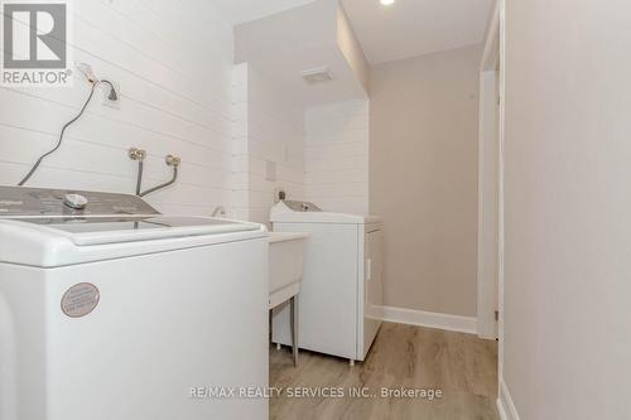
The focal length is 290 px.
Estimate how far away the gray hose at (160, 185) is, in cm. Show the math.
Opposite edges: (141, 197), (178, 167)
Actual span ≈ 24.1 cm
Span in the image = √((178 - 141)² + (197 - 167)²) = 48 px
Depth = focal length × actual span / span in the image = 290 × 24.1 / 48 = 145.6 cm
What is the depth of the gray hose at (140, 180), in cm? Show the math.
Opposite edges: (141, 160), (138, 196)
Actual span ≈ 16.6 cm
Span in the image = √((141 - 138)² + (196 - 160)²) = 36 px
Depth = focal length × actual span / span in the image = 290 × 16.6 / 36 = 133.7 cm
